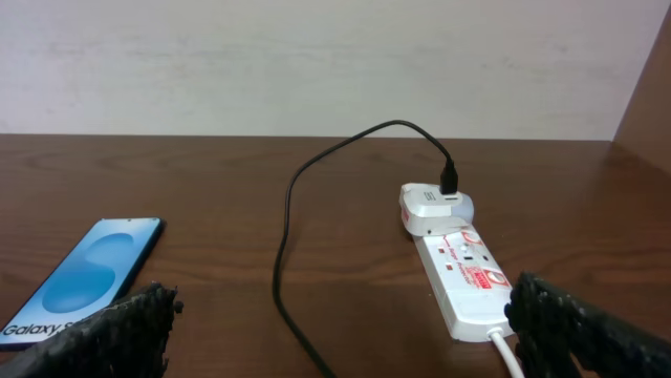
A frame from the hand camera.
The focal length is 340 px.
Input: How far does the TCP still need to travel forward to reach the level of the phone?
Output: 7.0 inches
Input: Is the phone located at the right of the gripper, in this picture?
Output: no
